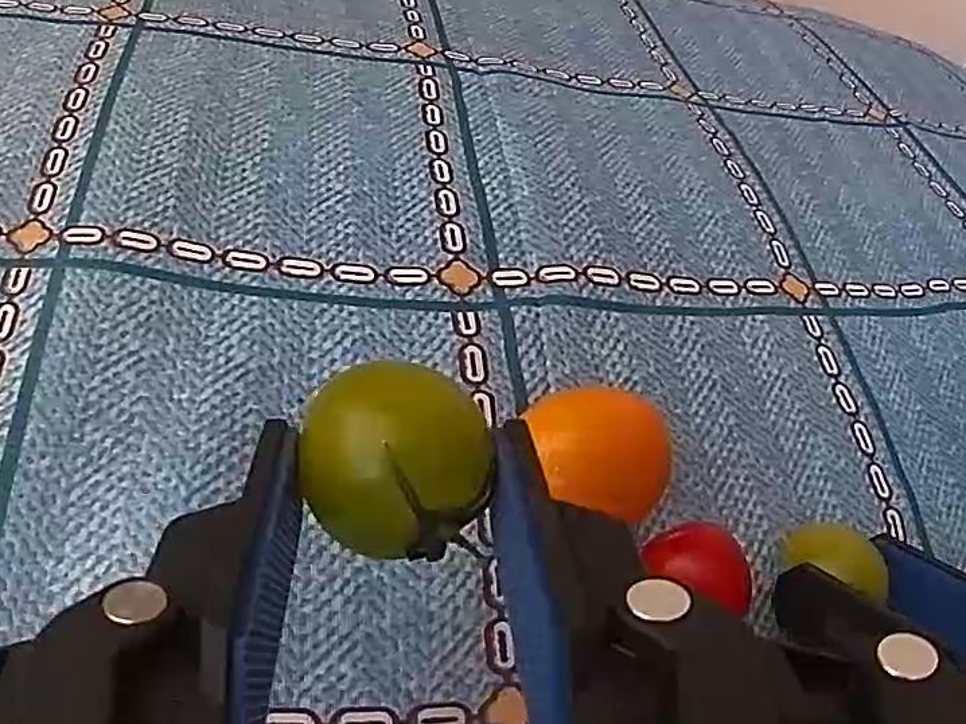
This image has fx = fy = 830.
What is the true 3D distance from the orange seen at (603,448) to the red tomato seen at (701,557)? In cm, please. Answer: 3.5 centimetres
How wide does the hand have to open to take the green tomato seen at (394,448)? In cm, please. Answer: 2.9 centimetres
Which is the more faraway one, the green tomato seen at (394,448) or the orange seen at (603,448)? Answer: The orange
